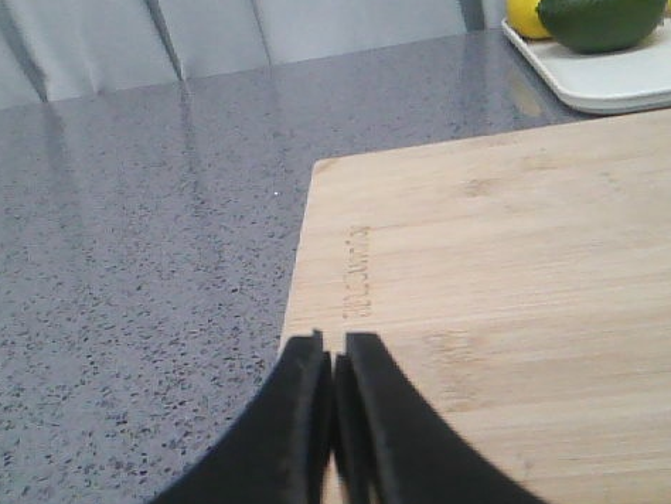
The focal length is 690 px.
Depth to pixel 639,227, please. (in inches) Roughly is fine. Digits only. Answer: 10
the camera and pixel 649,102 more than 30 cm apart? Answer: yes
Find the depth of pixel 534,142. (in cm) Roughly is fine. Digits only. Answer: 35
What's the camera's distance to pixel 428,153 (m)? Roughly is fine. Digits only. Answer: 0.36
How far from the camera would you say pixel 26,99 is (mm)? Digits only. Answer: 674
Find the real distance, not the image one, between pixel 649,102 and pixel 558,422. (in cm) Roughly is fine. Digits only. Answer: 27
